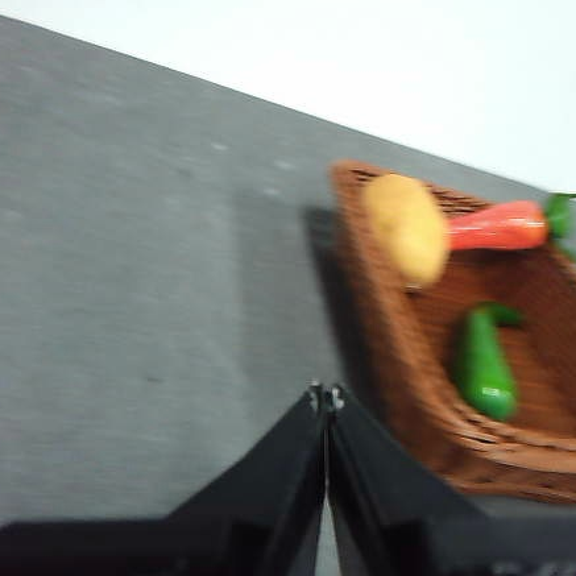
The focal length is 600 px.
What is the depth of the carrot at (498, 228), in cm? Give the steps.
Actual span ≈ 3.6 cm
Opposite edges: (496, 204), (500, 249)
Span in pixels = √((500 - 496)² + (249 - 204)²) = 45 px
Distance = focal length · actual span / span in pixels = 600 · 3.6 / 45 = 48.0 cm
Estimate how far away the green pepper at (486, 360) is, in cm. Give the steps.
Actual span ≈ 2.9 cm
Opposite edges: (455, 359), (507, 361)
Span in pixels = √((507 - 455)² + (361 - 359)²) = 52 px
Distance = focal length · actual span / span in pixels = 600 · 2.9 / 52 = 33.5 cm
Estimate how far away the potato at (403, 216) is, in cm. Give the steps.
Actual span ≈ 8.2 cm
Opposite edges: (377, 178), (441, 273)
Span in pixels = √((441 - 377)² + (273 - 178)²) = 115 px
Distance = focal length · actual span / span in pixels = 600 · 8.2 / 115 = 42.8 cm
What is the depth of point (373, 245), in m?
0.360
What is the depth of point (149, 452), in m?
0.257
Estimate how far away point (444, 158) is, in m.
0.814
